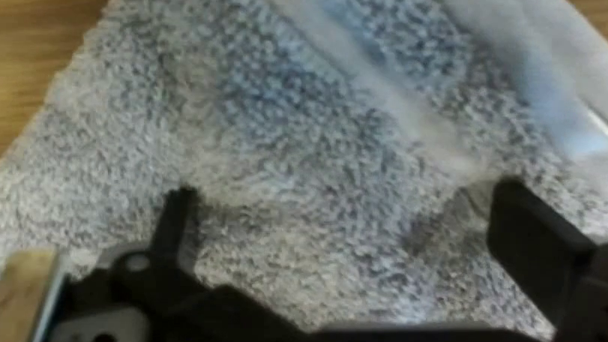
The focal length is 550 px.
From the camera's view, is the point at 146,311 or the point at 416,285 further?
the point at 416,285

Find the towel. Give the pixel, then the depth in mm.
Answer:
(281, 97), 137 mm

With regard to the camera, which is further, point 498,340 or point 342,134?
point 342,134

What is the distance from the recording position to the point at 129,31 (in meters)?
0.129

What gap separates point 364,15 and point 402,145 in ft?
0.120

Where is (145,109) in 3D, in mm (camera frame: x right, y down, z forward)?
(-40, -16, 136)

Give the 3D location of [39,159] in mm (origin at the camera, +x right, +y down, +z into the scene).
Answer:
(-70, -3, 139)

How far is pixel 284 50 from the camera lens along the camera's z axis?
0.432 feet

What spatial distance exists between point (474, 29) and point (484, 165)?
0.037 meters

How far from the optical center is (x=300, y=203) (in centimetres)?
15.0

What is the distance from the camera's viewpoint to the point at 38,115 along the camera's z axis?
5.39 inches

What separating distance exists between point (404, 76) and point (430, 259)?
0.055m

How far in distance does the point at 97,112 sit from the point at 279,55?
0.048 meters

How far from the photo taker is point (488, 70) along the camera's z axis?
5.48 inches

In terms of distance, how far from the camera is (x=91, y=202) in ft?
0.472

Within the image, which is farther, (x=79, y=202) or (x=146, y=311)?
(x=79, y=202)

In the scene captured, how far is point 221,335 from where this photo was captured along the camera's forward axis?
8.5cm

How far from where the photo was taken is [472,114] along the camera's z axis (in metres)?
0.143
